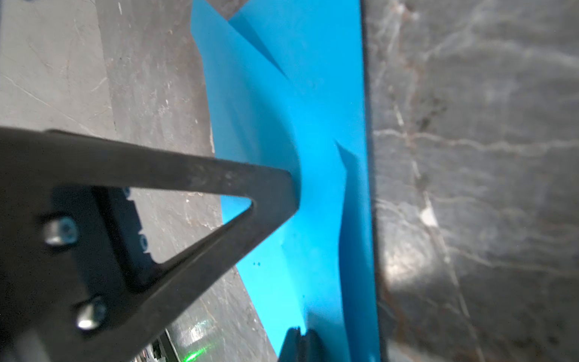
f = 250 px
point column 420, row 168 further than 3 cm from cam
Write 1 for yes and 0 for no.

1

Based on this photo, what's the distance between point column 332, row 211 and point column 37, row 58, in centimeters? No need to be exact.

~52 cm

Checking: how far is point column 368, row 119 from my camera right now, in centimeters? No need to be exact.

Point column 368, row 119 sits about 7 cm away.

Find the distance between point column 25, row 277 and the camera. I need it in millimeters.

The depth is 58 mm.

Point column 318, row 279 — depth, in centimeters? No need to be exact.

That's 9 cm.

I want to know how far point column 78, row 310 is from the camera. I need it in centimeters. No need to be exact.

Roughly 6 cm.

